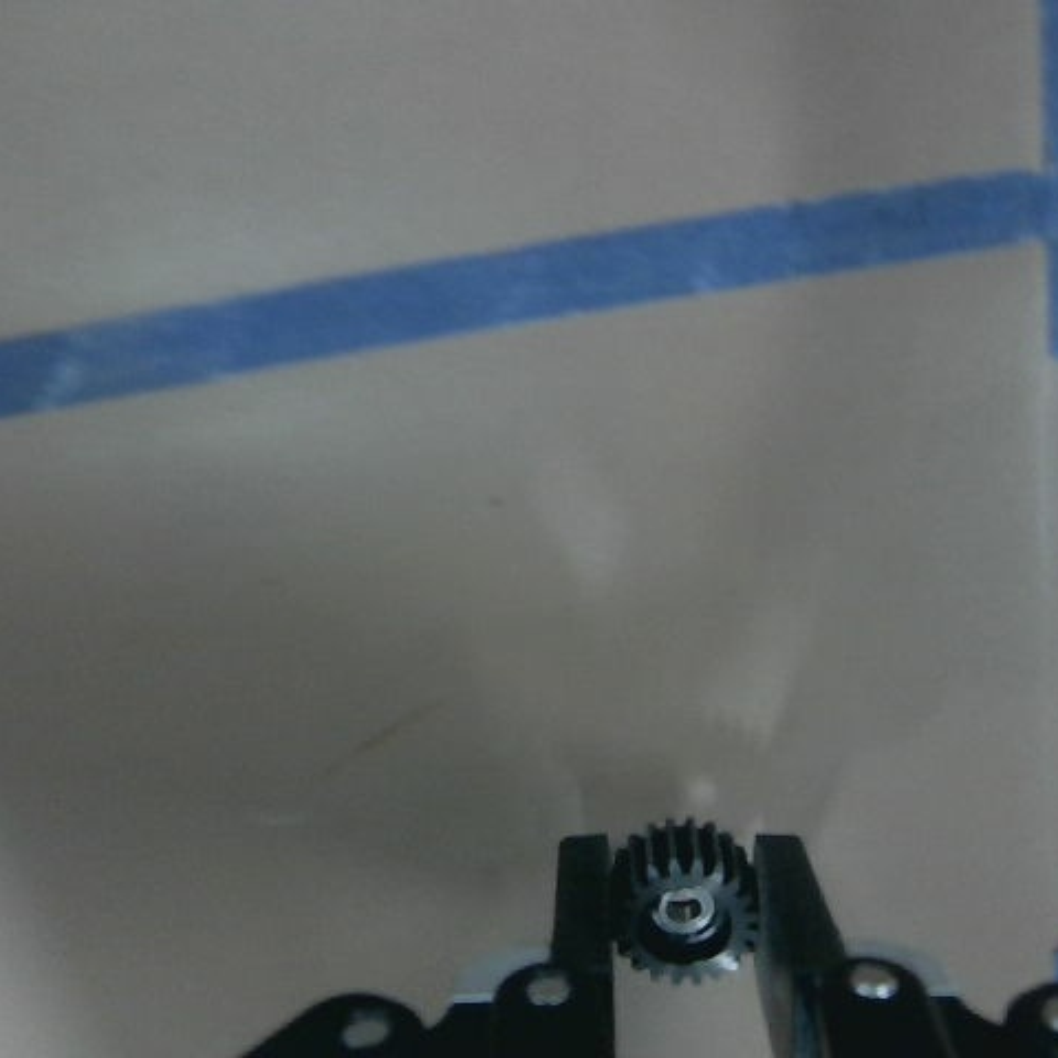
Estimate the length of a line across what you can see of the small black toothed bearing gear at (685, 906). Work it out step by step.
Real size ≈ 2.2 cm
Opposite edges: (685, 823), (685, 979)
Size in pixels = 979 − 823 = 156 px
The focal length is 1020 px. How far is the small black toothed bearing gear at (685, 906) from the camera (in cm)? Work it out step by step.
Depth = focal length × real size / size in pixels = 1020 × 2.2 / 156 = 14.4 cm
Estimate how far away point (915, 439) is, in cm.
15.0
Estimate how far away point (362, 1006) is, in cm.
10.6
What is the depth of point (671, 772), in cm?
16.5
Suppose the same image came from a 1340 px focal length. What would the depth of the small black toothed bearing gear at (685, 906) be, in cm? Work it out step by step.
Depth = focal length × real size / size in pixels = 1340 × 2.2 / 156 = 18.9 cm
